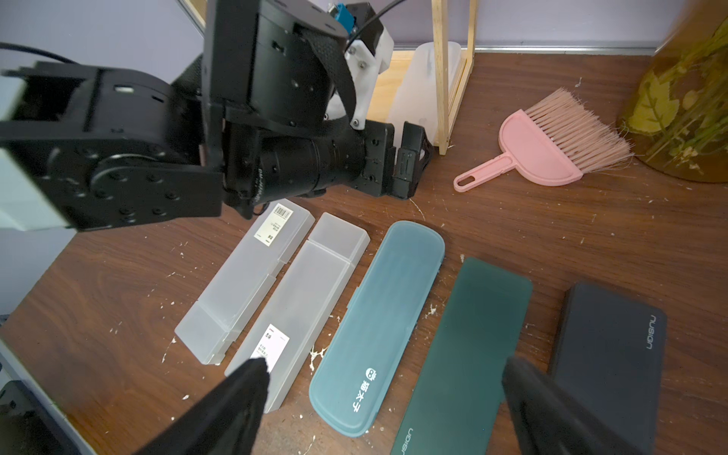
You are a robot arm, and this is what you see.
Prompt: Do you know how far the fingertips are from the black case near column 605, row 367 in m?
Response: Approximately 0.235 m.

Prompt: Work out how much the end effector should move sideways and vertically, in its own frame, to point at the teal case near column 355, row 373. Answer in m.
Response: 0.023 m to the left; 0.158 m down.

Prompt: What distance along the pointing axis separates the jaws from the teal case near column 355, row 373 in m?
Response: Approximately 0.113 m.

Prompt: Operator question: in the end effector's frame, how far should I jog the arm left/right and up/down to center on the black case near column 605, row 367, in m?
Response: 0.193 m to the right; 0.106 m down.

